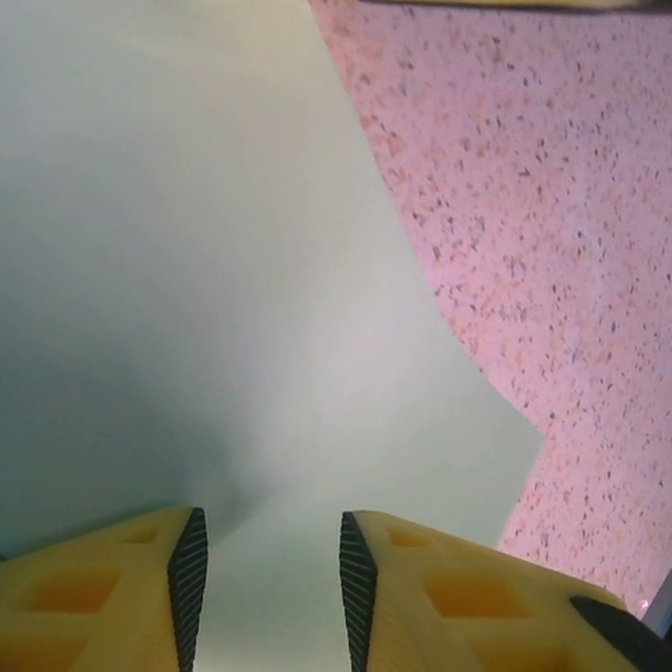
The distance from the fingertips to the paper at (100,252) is 2.1 in.
